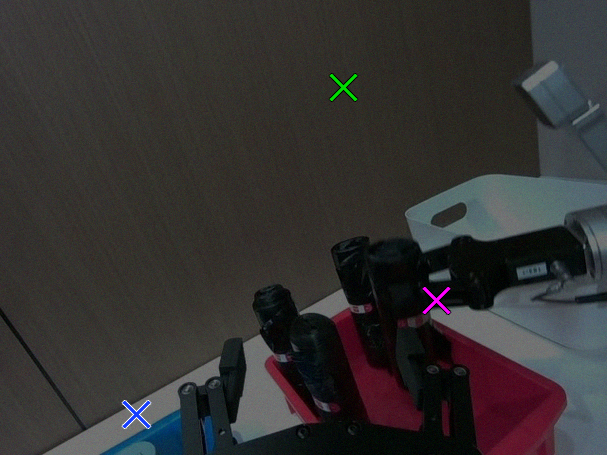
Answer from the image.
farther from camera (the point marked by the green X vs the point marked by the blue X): the point marked by the green X
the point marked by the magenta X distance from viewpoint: 30.4 cm
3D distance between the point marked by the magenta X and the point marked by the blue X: 45.5 cm
